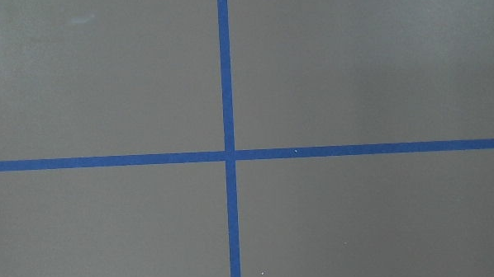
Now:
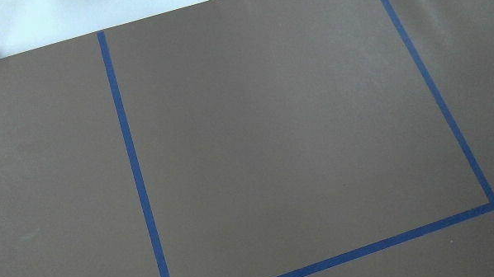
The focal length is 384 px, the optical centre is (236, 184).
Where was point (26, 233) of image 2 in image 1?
[77, 16]
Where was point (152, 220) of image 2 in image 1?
[227, 42]
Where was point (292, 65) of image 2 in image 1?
out of view
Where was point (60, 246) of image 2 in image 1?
[116, 42]
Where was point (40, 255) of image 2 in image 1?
[90, 47]
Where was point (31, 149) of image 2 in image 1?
out of view
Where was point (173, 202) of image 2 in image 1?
[256, 27]
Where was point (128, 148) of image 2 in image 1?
out of view
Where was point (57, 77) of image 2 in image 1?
out of view
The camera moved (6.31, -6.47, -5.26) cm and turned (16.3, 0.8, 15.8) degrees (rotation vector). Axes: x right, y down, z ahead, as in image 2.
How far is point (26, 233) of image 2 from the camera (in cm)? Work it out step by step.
Match in image 1: (77, 16)
Lens distortion: small
With the camera's turn undone = (77, 16) rotated by (-16.3, -0.8, -15.8) degrees = (58, 179)
Shift in y = 179 − 233 = -54 px
Pixels from centre = 179 − 184 = -5 px
Depth = (focal length × move down − pixels from centre × move ahead) ÷ shift = (384 × (-6.47) − (-5) × (-5.26)) ÷ (-54) = (-2484.48 − 26.3) ÷ (-54) = -2510.78 ÷ (-54) = 46.5 cm
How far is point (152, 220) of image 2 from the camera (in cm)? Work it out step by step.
Match in image 1: (227, 42)
Lens distortion: small
With the camera's turn undone = (227, 42) rotated by (-16.3, -0.8, -15.8) degrees = (201, 164)
Shift in y = 164 − 220 = -56 px
Pixels from centre = 164 − 184 = -20 px
Depth = (focal length × move down − pixels from centre × move ahead) ÷ shift = (384 × (-6.47) − (-20) × (-5.26)) ÷ (-56) = (-2484.48 − 105.2) ÷ (-56) = -2589.68 ÷ (-56) = 46.2 cm
